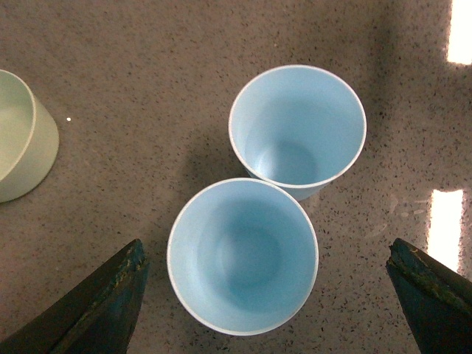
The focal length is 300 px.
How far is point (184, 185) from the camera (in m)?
0.247
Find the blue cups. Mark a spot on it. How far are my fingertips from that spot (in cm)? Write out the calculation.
Where the fingertips would meet: at (261, 243), depth ≈ 10.2 cm
Blue cups: at (243, 254), depth ≈ 22.5 cm
Ahead = object depth - fingertip depth = 22.5 - 10.2 = 12.3 cm
Right of the fingertips ≈ -0.3 cm
Down from the fingertips ≈ 3.5 cm
Total distance = √(ahead² + right² + down²) = √(12.3² + (-0.3)² + 3.5²) = 12.8 cm
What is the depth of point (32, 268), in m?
0.241
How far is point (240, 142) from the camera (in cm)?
18.3
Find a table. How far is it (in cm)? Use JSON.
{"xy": [148, 60], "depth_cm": 28.8}
